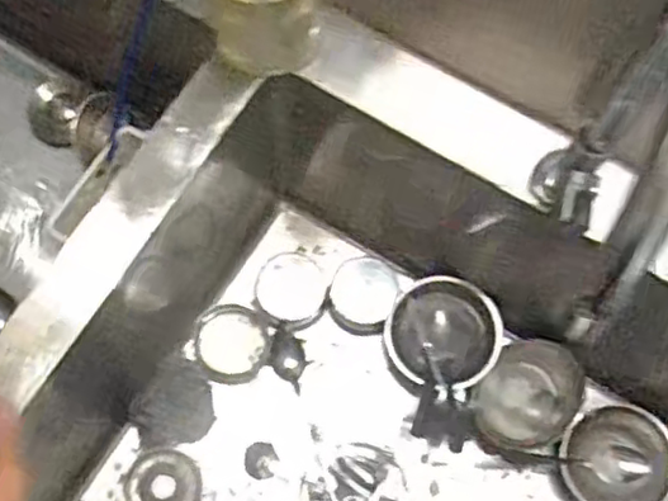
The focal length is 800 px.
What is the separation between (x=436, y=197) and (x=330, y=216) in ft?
0.415

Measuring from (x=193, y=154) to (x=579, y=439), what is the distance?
19.54 inches

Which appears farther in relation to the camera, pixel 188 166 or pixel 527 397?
pixel 527 397

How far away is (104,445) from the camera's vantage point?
0.824 metres

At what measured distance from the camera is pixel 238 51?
66.9cm

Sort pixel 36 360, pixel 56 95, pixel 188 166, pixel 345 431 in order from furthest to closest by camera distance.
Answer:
pixel 56 95 > pixel 345 431 > pixel 188 166 > pixel 36 360

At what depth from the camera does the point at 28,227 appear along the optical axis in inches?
36.18

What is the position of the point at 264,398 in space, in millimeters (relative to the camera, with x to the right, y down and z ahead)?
(-76, 162, 865)

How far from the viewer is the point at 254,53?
2.143 ft

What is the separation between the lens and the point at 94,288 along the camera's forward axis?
0.611m

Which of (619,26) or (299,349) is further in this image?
(299,349)

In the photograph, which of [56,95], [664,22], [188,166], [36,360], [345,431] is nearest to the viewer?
[36,360]

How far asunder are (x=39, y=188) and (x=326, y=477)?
1.537ft

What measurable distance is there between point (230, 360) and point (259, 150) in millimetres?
236

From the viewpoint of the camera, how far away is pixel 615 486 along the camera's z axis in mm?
814

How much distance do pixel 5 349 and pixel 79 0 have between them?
0.484 m

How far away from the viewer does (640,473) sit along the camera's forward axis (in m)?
0.811

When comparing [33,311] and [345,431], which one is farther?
[345,431]

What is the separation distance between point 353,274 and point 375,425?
6.48 inches

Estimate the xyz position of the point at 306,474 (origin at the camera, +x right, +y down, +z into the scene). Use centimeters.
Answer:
(-3.0, 23.8, 84.1)

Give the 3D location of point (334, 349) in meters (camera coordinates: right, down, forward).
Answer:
(-0.001, 0.110, 0.888)

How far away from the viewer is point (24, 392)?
58.9 cm

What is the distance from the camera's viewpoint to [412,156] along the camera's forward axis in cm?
90.2
